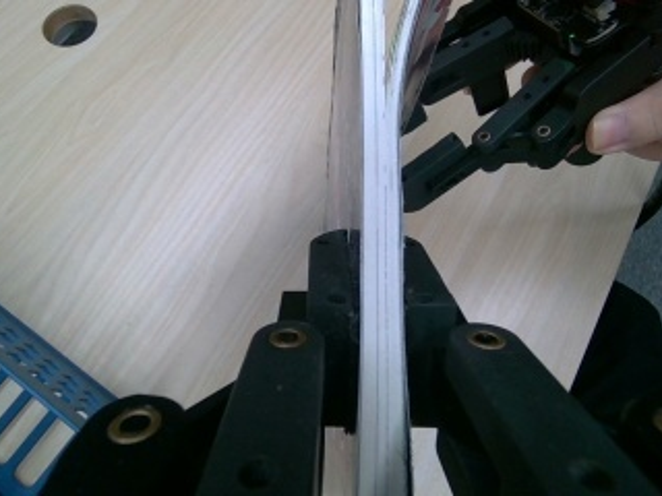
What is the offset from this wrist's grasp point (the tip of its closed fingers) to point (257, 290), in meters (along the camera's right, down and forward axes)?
(-0.063, 0.024, 0.222)

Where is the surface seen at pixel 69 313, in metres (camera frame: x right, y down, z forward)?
(-0.192, 0.048, 0.325)

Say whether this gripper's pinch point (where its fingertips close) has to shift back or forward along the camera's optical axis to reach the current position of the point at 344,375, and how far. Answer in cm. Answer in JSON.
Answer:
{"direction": "back", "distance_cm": 3.3}

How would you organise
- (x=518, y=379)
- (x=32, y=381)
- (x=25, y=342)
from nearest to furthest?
(x=518, y=379)
(x=32, y=381)
(x=25, y=342)

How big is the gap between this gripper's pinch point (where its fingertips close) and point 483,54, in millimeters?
152

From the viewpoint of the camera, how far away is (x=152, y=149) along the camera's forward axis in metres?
0.37

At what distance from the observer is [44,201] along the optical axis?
0.35m

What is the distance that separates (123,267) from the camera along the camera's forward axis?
13.29 inches

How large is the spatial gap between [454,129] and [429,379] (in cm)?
34.0

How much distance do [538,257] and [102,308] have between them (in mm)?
332

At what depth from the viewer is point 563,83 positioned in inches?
7.09

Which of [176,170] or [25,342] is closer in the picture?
[25,342]

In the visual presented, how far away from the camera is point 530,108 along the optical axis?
180mm

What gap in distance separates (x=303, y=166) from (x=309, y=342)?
30.9cm

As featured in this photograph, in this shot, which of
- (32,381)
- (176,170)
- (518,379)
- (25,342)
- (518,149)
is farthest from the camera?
(176,170)

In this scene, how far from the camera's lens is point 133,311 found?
32.7 centimetres

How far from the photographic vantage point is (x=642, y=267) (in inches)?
41.62

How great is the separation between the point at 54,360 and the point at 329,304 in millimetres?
284

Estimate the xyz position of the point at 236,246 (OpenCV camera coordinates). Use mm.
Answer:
(-73, -1, 346)

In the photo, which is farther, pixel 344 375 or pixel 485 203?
pixel 485 203

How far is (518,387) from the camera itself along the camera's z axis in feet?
0.20

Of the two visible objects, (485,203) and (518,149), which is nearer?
(518,149)

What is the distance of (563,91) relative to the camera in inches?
7.07

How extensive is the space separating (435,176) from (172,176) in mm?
244

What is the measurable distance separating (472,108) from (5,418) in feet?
1.41

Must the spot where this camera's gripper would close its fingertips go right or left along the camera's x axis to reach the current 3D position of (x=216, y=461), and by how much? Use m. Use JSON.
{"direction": "left", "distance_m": 0.021}

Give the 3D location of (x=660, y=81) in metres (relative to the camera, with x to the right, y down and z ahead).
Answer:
(0.135, -0.068, 0.184)
